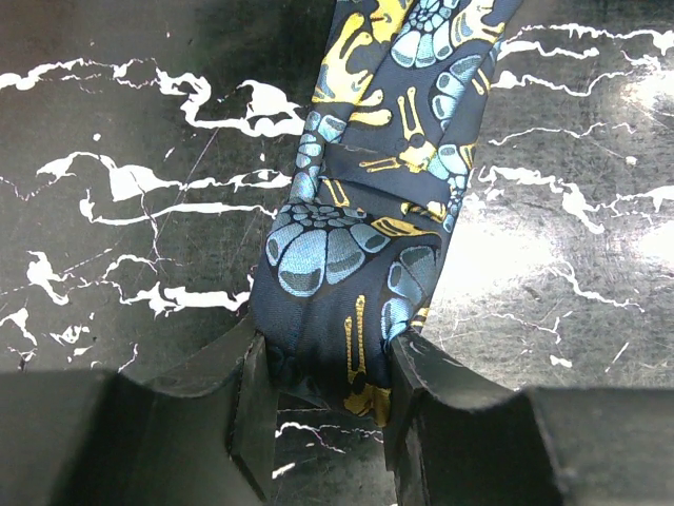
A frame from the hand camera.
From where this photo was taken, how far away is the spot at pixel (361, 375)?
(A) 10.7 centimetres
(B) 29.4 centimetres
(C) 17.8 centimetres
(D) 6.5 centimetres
A
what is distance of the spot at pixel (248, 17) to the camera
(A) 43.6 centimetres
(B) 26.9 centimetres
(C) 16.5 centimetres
C
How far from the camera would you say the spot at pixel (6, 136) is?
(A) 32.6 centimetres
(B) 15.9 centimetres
B
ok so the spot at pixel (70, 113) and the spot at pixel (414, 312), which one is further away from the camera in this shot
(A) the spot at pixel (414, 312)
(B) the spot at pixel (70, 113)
B
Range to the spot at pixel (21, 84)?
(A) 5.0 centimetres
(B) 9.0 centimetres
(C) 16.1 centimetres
C
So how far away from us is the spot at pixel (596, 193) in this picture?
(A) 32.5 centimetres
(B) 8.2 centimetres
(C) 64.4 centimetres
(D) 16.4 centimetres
D
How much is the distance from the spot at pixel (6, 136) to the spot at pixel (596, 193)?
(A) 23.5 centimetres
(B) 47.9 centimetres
A
